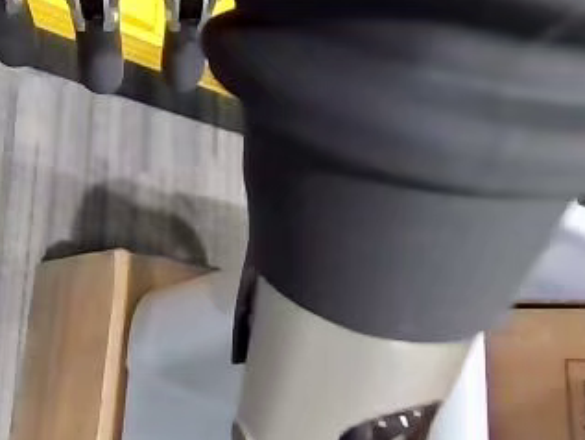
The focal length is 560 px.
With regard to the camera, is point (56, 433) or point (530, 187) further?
point (56, 433)

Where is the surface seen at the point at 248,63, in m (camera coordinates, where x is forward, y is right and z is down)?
(0.063, -0.005, -0.018)

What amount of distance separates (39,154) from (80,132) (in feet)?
0.193

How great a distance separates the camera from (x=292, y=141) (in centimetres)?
6.6

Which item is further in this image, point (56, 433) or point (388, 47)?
point (56, 433)

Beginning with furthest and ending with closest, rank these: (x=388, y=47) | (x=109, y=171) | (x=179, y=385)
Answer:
1. (x=109, y=171)
2. (x=179, y=385)
3. (x=388, y=47)

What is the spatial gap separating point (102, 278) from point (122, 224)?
0.098m

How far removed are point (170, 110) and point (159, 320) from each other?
1.085ft

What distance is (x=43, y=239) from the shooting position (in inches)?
23.41

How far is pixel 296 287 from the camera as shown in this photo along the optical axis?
79 mm

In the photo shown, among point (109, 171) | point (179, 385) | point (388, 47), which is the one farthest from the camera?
point (109, 171)

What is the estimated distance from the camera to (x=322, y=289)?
0.076 metres

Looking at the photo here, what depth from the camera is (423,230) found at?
0.066 metres

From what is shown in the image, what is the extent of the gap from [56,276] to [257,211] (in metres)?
0.584

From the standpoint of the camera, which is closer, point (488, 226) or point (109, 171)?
point (488, 226)

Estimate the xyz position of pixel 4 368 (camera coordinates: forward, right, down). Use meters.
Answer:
(0.555, -0.294, 0.152)

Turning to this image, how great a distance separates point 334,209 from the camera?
68mm

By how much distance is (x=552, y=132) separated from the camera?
0.197ft

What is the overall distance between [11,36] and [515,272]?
14.8 cm

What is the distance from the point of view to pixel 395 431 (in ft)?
0.280

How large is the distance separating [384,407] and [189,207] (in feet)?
2.208

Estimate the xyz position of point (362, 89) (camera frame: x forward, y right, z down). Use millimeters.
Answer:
(58, 7, -13)

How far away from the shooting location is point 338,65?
0.058 meters
